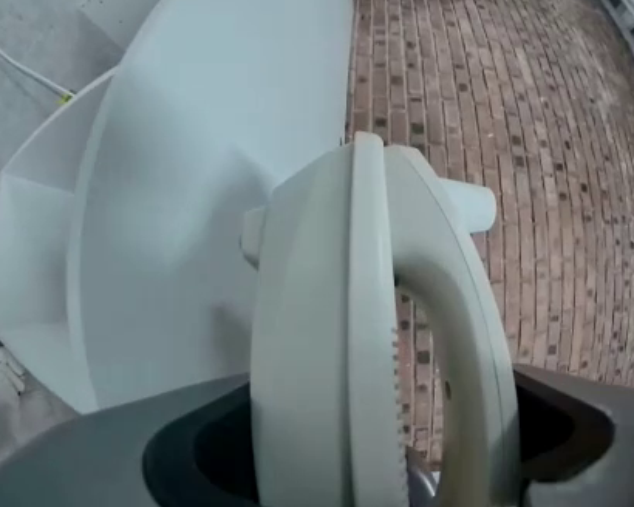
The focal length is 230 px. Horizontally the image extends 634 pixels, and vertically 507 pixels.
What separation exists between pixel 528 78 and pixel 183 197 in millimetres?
1125

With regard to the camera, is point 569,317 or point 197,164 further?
point 569,317

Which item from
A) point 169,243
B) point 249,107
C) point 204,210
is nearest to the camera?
point 169,243

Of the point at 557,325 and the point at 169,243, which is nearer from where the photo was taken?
the point at 169,243

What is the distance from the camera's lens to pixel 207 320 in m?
0.149

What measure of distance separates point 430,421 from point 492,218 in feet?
2.137

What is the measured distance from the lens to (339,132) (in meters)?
0.577

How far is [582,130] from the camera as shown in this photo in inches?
18.05

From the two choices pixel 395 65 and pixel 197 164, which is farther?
pixel 395 65

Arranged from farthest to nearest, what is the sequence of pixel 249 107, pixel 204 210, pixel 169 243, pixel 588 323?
pixel 588 323 → pixel 249 107 → pixel 204 210 → pixel 169 243

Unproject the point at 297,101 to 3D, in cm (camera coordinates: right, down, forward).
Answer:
(-3.4, -20.1, 28.7)

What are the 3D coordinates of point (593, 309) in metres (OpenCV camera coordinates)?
(0.939, 0.208, 0.440)

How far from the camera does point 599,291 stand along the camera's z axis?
1.426ft

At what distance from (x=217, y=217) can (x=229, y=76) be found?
10.6cm

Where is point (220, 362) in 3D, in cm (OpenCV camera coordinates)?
(-6.9, 7.3, 15.4)

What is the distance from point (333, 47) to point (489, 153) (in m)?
0.548

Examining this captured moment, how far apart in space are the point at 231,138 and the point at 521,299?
2.627 ft

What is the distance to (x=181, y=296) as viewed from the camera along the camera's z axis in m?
0.131

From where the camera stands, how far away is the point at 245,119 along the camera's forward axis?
0.184 metres

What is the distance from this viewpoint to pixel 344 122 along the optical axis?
2.099 ft

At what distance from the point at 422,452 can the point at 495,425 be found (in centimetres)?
86.2

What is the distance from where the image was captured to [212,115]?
5.78 inches

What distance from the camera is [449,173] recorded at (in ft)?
1.962
